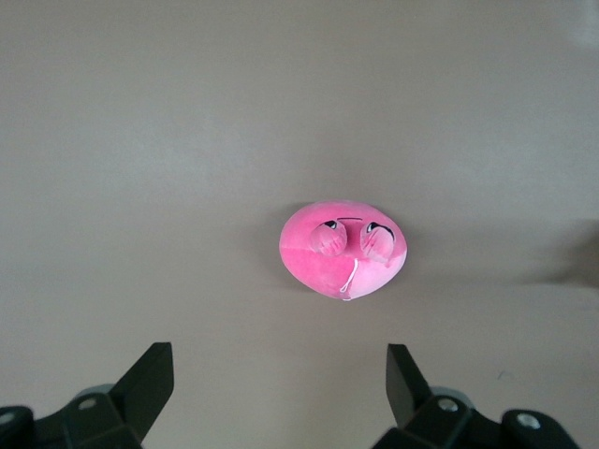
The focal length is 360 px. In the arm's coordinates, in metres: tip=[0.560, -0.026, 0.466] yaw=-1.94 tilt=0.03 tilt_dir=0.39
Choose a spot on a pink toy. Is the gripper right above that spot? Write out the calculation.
Pink toy: pixel (342, 248)
Where the gripper would land: (300, 255)
Offset right in the image ≈ 0.055 m
Offset up in the image ≈ 0.017 m
Image right, in the arm's axes = (cos(yaw), sin(yaw)) = (cos(-1.94), sin(-1.94)) = (-0.361, -0.933)
Image up, in the arm's axes = (-sin(yaw), cos(yaw)) = (0.933, -0.361)
Move = offset right × image right + offset up × image up = 0.055 × (-0.361, -0.933) + 0.017 × (0.933, -0.361) = (-0.004, -0.057) m
New position = tip + move = (0.560, -0.026) + (-0.004, -0.057) = (0.556, -0.083) m
Distance to move = √((-0.004)² + (-0.057)²) = 0.057 m
Lined up (within 0.02 m)? 0.057 ≥ 0.02, so no
